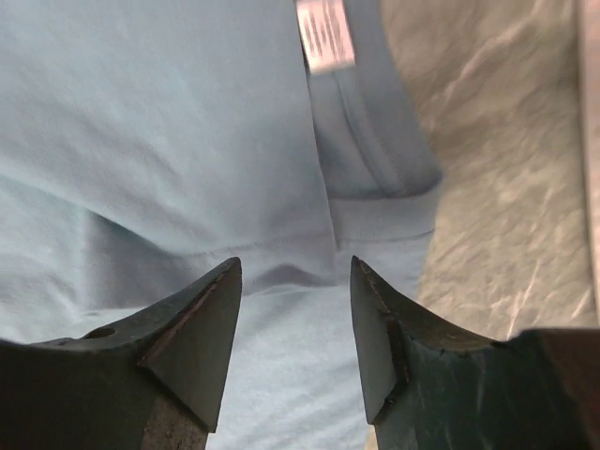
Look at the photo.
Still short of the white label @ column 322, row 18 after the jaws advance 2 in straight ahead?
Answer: Yep
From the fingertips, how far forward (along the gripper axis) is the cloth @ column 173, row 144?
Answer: I'd say 4.7 cm.
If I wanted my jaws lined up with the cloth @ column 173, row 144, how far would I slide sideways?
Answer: Looks like 5.4 cm to the left.
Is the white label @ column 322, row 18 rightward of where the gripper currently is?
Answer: Yep
